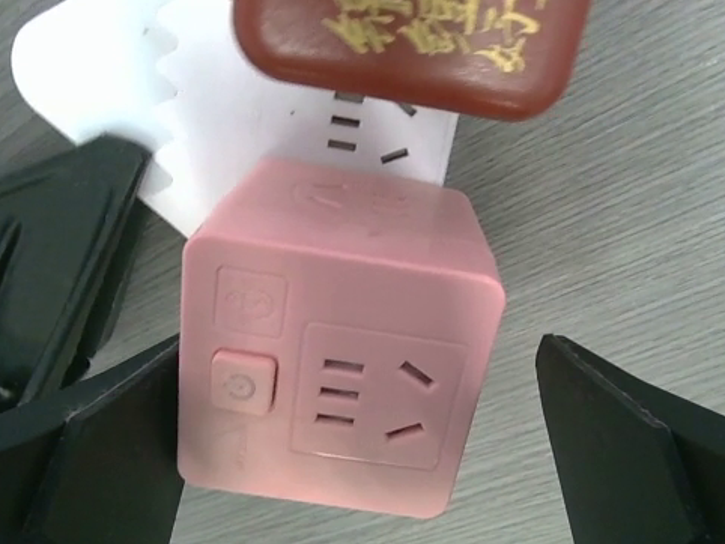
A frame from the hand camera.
1. Distance of point (364, 36) from the lens?
[a] 43 millimeters [b] 87 millimeters [c] 178 millimeters [d] 21 millimeters
[b] 87 millimeters
2. Give me the depth of the pink cube at (336, 350).
[a] 111 millimeters [b] 53 millimeters [c] 236 millimeters [d] 498 millimeters
[a] 111 millimeters
3. Assess if point (164, 364) is at a larger distance from the camera than point (375, 528).
[a] No [b] Yes
[a] No
4. What is the depth value of point (355, 332)?
[a] 110 millimeters [b] 160 millimeters
[a] 110 millimeters
